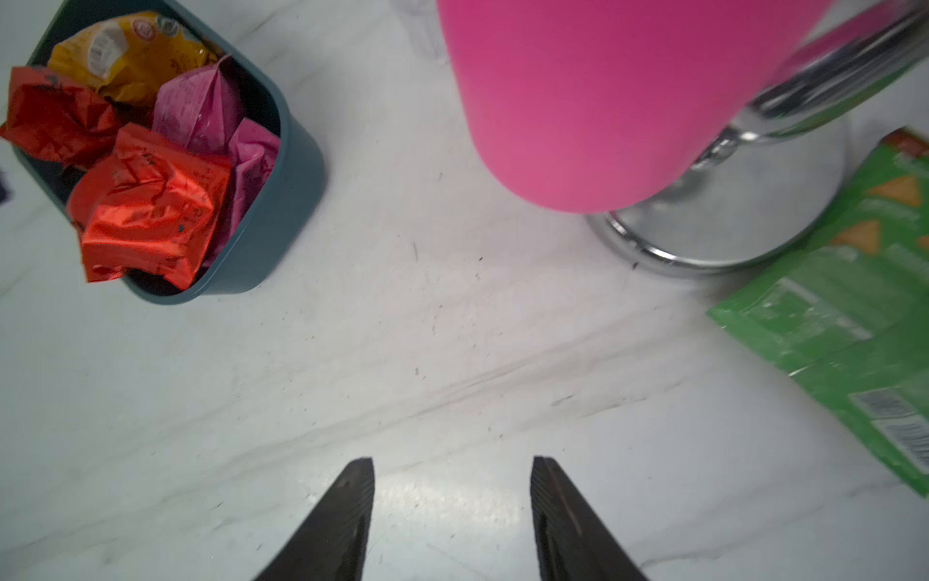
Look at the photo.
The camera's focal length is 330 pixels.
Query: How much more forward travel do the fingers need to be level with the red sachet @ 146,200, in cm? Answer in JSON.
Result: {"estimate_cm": 14.1}
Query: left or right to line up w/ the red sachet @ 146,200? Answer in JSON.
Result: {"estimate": "left"}
